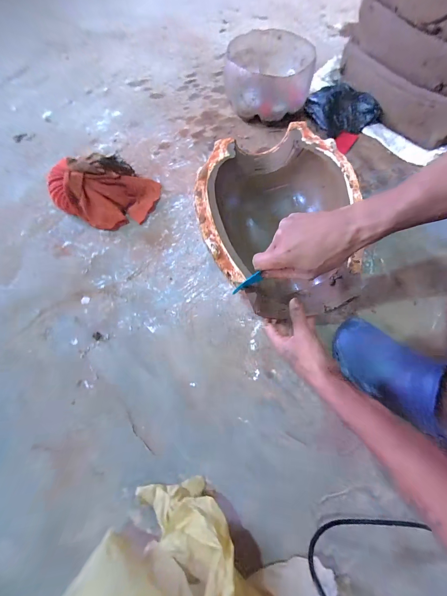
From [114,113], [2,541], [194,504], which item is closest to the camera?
[194,504]

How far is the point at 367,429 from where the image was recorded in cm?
29.2

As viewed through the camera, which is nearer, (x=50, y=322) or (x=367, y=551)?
(x=367, y=551)

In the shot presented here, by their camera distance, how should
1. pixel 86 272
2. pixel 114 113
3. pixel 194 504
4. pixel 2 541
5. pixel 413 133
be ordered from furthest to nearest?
pixel 114 113 > pixel 413 133 > pixel 86 272 > pixel 2 541 > pixel 194 504

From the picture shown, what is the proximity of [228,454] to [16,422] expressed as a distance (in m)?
0.382

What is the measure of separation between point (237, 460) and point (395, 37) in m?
0.988

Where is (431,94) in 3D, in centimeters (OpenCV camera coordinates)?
(50.4, -49.3, 58.8)

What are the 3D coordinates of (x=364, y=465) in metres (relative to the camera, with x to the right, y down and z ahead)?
(0.230, 0.274, 0.396)

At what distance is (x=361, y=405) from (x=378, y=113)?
80.8 cm

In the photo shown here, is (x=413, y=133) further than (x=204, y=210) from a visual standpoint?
Yes

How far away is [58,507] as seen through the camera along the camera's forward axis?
1.262ft

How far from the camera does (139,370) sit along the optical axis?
467 millimetres

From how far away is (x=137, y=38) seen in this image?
943mm

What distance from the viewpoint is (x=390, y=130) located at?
695 mm

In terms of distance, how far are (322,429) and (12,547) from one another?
20.05 inches

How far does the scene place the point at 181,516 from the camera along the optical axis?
335 mm

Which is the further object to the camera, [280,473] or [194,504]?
[280,473]

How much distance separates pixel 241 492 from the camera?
38.9cm

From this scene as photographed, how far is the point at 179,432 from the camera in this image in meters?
0.426

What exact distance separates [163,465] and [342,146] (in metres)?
0.881

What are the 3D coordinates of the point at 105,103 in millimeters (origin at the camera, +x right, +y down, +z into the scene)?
(-375, -617, 771)

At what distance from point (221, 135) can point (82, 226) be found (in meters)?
0.469

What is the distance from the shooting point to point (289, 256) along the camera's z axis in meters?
0.301
